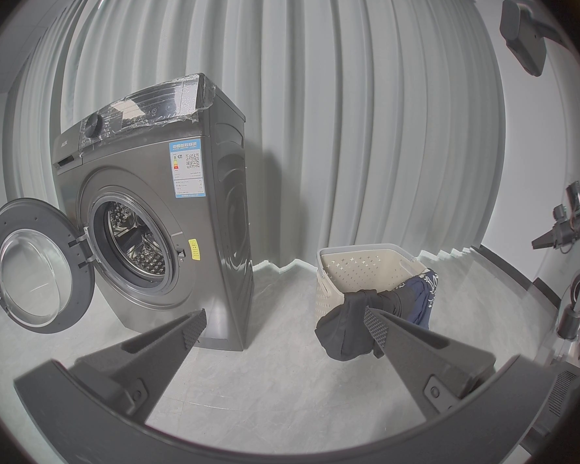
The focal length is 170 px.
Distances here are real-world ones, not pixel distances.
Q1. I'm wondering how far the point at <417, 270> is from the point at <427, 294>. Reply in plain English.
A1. Straight-line distance, the point at <427, 294> to the point at <417, 270>: 0.140 m.

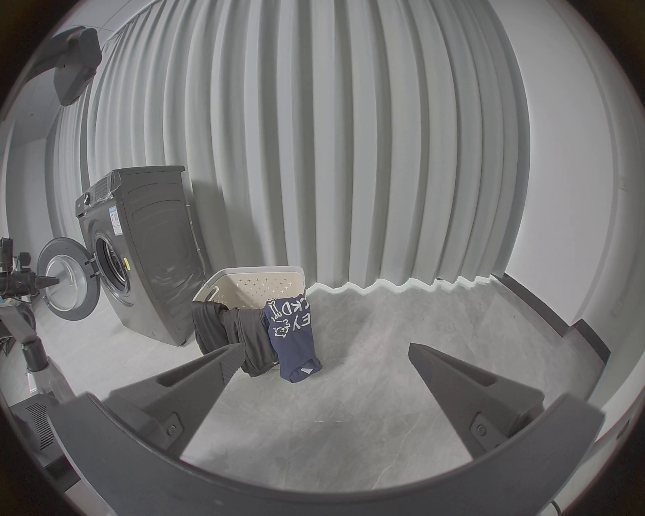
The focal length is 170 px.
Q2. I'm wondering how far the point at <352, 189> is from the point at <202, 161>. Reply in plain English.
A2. Straight-line distance, the point at <202, 161> to the point at <352, 189>: 0.901 m.

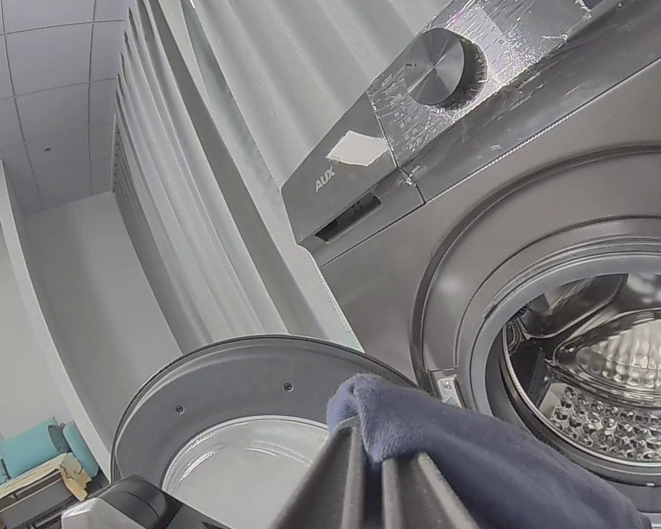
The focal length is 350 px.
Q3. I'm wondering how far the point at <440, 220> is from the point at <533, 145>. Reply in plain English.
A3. Straight-line distance, the point at <533, 145> to the point at <440, 220>: 0.107 m.

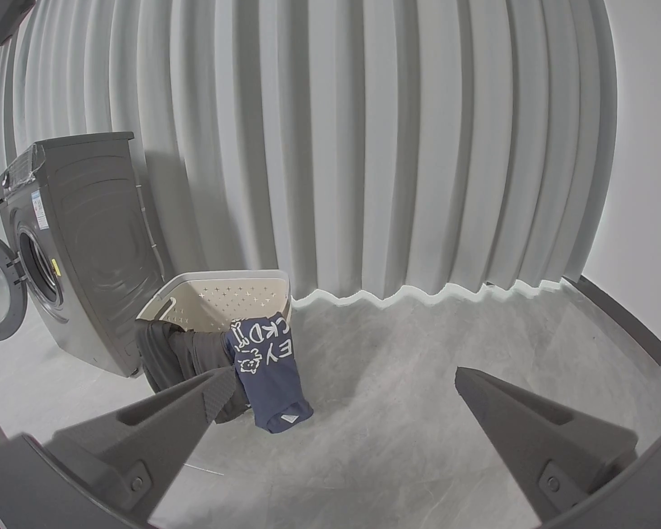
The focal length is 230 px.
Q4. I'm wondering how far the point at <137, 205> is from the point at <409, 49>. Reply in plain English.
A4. Straight-line distance, the point at <409, 49> to the point at <137, 205>: 1.174 m.

